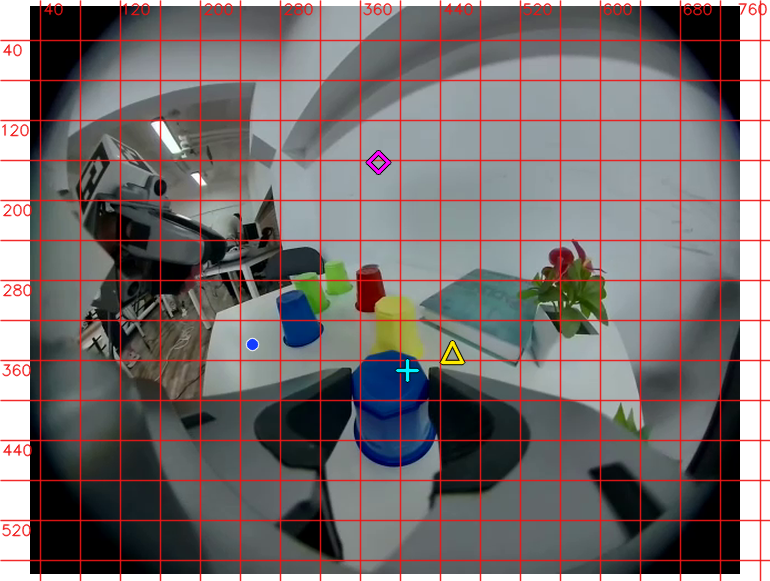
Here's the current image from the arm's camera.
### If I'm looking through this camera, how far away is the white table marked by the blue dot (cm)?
25.4cm

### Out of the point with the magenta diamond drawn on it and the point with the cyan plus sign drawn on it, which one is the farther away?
the point with the magenta diamond drawn on it

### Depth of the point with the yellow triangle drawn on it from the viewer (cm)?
21.8cm

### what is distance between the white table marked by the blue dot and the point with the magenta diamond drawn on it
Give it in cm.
65.4cm

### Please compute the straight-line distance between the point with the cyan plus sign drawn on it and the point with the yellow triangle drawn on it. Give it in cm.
14.6cm

